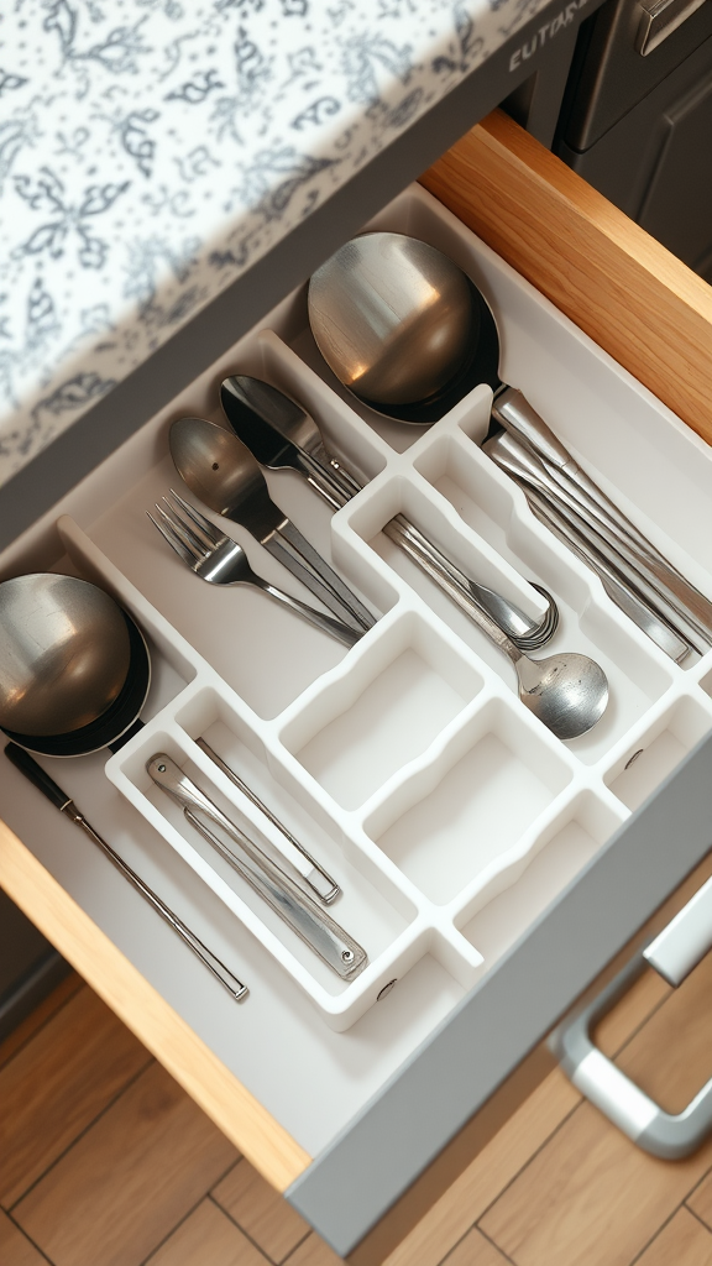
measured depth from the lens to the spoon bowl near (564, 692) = 113.2 centimeters
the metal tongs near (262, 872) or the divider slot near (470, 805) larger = The metal tongs
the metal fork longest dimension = 16.4 centimeters
